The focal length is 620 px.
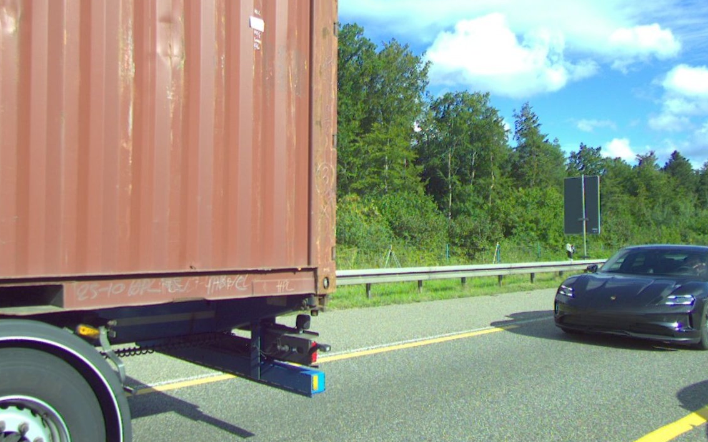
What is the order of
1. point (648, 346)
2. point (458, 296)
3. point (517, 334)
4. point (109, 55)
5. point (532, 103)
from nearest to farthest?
1. point (109, 55)
2. point (648, 346)
3. point (517, 334)
4. point (458, 296)
5. point (532, 103)

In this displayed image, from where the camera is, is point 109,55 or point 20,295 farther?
point 20,295

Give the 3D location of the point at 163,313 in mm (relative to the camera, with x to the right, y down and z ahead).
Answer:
(-1329, 618, 4174)

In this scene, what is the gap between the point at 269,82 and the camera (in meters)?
3.59

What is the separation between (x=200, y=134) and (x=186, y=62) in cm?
37

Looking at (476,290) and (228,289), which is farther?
(476,290)

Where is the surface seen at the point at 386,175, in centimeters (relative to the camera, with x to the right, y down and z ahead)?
(340, -480, 7024)

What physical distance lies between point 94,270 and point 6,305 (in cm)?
64

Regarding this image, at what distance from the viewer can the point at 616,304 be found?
9.13 m

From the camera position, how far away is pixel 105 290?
2829 millimetres

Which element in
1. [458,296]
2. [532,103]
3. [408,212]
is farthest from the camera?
[532,103]

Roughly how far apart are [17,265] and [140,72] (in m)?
1.07

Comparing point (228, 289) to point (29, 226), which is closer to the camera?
point (29, 226)

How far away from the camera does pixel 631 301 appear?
9.12 meters

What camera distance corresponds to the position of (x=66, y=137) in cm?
268

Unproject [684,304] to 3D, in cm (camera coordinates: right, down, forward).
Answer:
(436, 109, 904)

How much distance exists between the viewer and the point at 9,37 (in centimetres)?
251

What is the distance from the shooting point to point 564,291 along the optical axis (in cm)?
990

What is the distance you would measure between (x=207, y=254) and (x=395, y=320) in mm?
7873

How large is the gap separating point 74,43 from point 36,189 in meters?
0.67

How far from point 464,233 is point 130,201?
32038mm

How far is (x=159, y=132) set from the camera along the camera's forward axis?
9.96 feet

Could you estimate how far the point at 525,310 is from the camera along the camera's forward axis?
12885mm
